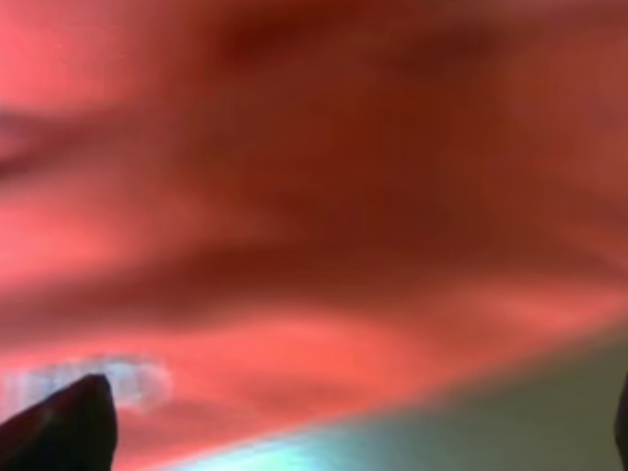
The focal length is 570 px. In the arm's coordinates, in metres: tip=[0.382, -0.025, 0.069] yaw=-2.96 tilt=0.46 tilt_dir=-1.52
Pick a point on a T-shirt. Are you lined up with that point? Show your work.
T-shirt: pixel (222, 167)
Going straight down, the gripper lands at: (343, 332)
Error right in the image ≈ -0.038 m
Error up in the image ≈ 0.050 m
Image right, in the arm's axes = (cos(yaw), sin(yaw)) = (cos(-2.96), sin(-2.96)) = (-0.984, -0.181)
Image up, in the arm's axes = (-sin(yaw), cos(yaw)) = (0.181, -0.984)
Move = error right × image right + error up × image up = -0.038 × (-0.984, -0.181) + 0.050 × (0.181, -0.984) = (0.046, -0.042) m
Target = tip + move = (0.382, -0.025) + (0.046, -0.042) = (0.428, -0.067) m
Length of the move = √(0.046² + (-0.042)²) = 0.062 m
Lined up (within 0.02 m)? 0.062 ≥ 0.02, so no
